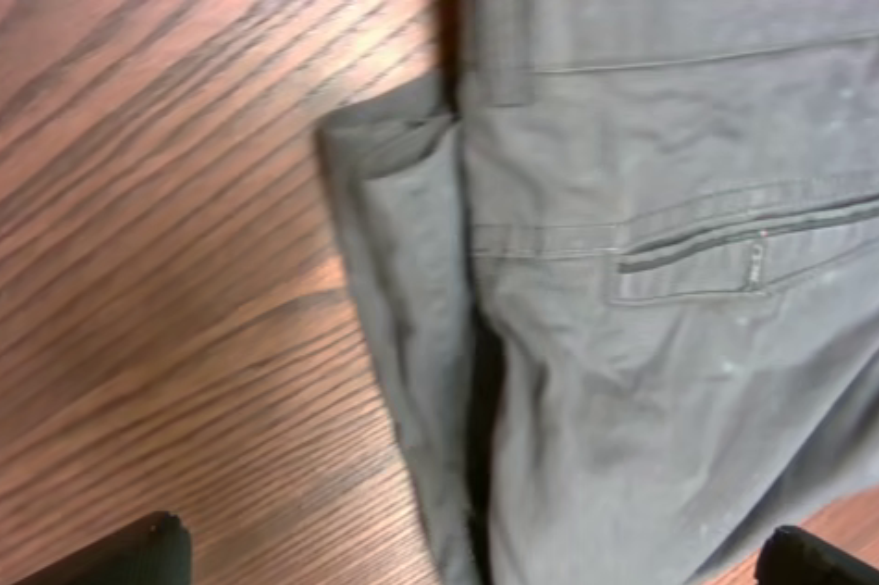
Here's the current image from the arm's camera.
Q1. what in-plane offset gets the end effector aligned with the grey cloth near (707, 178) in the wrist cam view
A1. right: 8.9 centimeters and up: 2.5 centimeters

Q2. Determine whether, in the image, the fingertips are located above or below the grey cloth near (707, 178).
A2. below

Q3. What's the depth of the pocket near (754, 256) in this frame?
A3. 24.5 centimeters

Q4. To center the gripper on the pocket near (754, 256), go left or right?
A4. right

